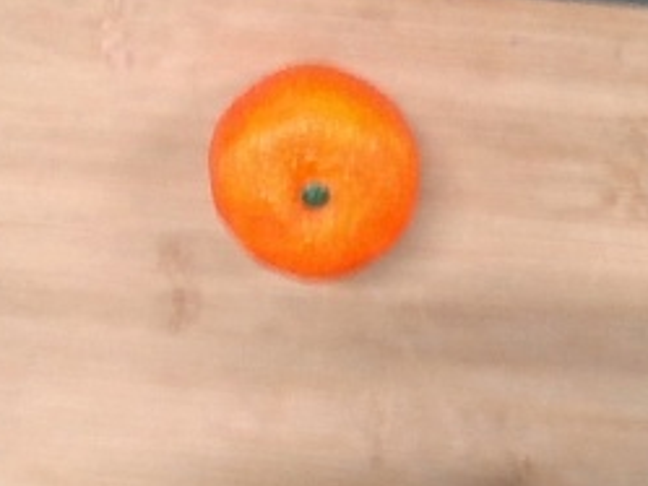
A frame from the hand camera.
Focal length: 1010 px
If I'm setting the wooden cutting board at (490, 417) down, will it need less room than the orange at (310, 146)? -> no
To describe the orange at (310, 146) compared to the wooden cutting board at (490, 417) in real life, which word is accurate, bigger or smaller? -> smaller
